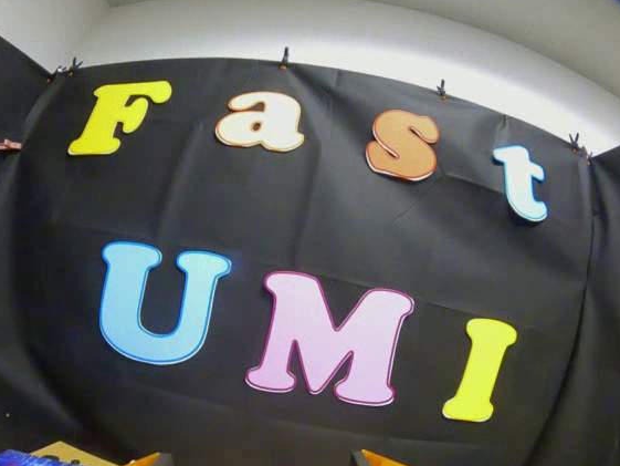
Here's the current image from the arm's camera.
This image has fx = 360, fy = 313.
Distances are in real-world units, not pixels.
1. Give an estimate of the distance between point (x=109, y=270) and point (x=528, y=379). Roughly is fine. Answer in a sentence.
They're about 122 cm apart.
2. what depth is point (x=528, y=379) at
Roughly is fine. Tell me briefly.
Close to 82 cm.
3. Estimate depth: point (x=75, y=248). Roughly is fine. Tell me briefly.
Somewhere near 89 cm.
